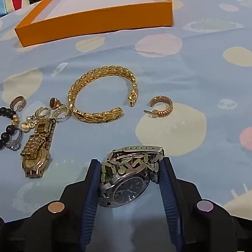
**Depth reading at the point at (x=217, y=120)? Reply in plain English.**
The camera is separated from the point at (x=217, y=120) by 14.3 cm.

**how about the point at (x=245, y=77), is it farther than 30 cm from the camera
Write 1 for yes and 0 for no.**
0

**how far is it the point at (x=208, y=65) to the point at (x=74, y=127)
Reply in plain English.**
distance from the point at (x=208, y=65) to the point at (x=74, y=127) is roughly 12.7 cm

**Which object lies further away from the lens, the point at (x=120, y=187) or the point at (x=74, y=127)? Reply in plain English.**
Of the point at (x=120, y=187) and the point at (x=74, y=127), the one with the larger depth is the point at (x=74, y=127).

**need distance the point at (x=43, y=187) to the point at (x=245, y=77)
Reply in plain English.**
The segment joining the point at (x=43, y=187) and the point at (x=245, y=77) has a length of 18.0 cm.

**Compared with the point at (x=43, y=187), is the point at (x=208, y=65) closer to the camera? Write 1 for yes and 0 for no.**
0

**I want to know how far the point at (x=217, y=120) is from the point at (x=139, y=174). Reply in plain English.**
Measured in 3D, the distance from the point at (x=217, y=120) to the point at (x=139, y=174) is 7.1 cm.

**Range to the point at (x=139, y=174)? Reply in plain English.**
The camera's distance to the point at (x=139, y=174) comes out to 11.4 cm.

